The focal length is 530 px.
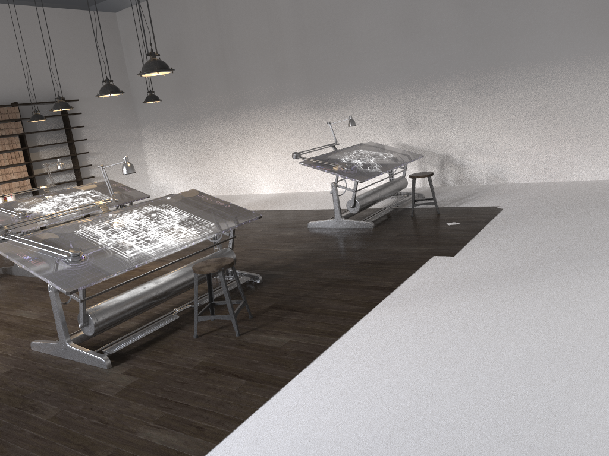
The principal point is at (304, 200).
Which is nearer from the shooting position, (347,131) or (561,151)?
(561,151)

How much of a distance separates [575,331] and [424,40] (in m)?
6.09

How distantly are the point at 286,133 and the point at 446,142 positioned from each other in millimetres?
3131

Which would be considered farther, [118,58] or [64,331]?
[118,58]

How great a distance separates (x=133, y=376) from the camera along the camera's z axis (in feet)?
11.4

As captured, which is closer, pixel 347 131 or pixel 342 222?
pixel 342 222

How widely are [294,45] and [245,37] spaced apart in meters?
1.13

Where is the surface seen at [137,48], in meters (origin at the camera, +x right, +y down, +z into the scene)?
(-3.78, -3.43, 11.90)

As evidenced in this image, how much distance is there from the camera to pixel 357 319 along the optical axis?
384cm

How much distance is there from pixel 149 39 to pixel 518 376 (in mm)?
10889

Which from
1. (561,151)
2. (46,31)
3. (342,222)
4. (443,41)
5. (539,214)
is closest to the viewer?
(539,214)

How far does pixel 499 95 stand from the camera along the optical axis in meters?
7.87

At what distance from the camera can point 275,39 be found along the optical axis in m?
9.82

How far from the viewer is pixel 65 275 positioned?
3.59 metres

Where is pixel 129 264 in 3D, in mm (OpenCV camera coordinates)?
(-1272, 467, 3838)

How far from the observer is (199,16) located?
421 inches

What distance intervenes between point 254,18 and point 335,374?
27.1ft

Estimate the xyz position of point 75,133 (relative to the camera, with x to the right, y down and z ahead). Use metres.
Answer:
(-4.84, -1.42, 11.11)

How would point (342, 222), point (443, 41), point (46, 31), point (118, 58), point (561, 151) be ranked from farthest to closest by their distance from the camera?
point (118, 58), point (46, 31), point (443, 41), point (561, 151), point (342, 222)

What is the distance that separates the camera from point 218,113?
10979 mm

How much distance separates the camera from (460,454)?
89.7 inches

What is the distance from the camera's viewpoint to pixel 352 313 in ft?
13.0

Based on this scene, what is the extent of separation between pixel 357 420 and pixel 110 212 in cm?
301
